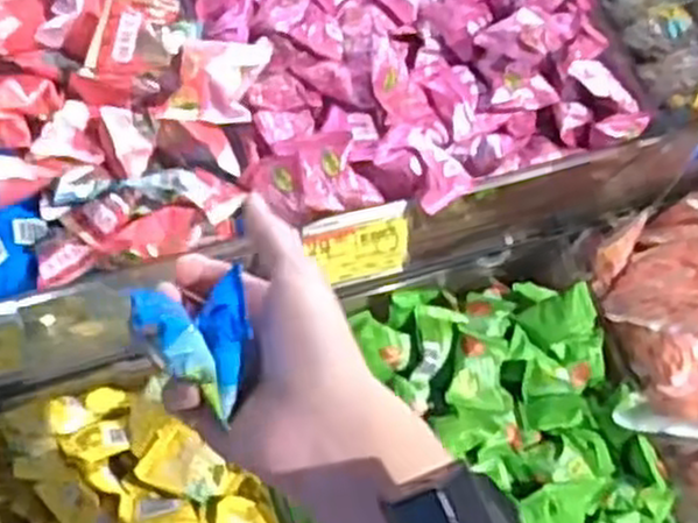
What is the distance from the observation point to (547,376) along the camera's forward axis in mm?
710

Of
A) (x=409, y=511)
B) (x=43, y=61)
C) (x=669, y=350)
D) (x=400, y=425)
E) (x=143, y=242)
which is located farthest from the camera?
(x=669, y=350)

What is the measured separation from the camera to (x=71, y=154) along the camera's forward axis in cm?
55.2

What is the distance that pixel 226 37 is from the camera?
0.577 m

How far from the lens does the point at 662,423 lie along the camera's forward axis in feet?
2.227

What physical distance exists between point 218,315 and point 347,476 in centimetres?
8.4

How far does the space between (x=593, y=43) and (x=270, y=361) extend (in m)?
0.403

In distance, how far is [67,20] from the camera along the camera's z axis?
22.92 inches

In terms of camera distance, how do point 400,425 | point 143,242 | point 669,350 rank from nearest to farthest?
point 400,425, point 143,242, point 669,350

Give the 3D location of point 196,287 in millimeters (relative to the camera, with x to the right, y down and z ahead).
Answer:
(-70, 12, 418)

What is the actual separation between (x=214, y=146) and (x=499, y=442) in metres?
0.318

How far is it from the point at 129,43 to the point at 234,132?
8.4cm

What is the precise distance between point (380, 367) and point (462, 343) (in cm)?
7.2

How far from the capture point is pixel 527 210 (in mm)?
755

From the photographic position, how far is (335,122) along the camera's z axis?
586mm

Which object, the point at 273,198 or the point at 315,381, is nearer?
the point at 315,381

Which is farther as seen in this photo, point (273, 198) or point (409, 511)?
point (273, 198)

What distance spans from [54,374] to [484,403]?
0.319 meters

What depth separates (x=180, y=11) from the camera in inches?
23.41

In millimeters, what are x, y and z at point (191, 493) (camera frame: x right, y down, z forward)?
(-107, 157, 623)

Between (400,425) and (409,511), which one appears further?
(400,425)

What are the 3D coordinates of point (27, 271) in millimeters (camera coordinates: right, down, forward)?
(-190, 6, 535)

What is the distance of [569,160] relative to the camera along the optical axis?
2.037ft
